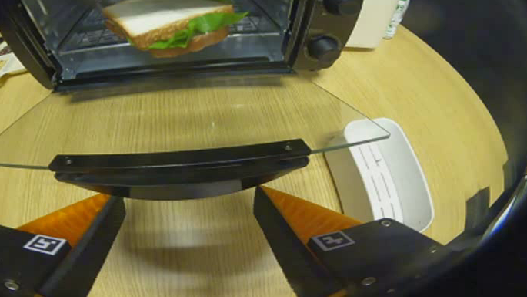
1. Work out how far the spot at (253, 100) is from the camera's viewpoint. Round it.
29cm
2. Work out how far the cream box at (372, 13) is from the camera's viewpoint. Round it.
31cm
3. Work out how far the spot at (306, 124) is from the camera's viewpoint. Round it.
28cm
